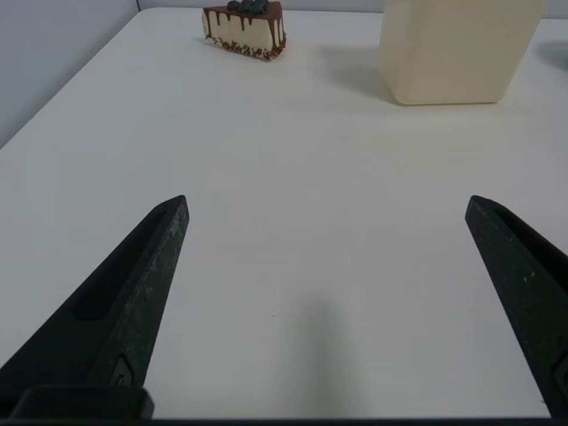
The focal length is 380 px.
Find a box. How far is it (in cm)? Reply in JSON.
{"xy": [457, 54], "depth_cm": 32.8}
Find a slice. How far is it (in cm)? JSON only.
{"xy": [244, 29], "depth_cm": 42.4}
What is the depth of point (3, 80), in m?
0.32
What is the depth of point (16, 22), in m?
0.33
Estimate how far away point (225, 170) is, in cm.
29.3
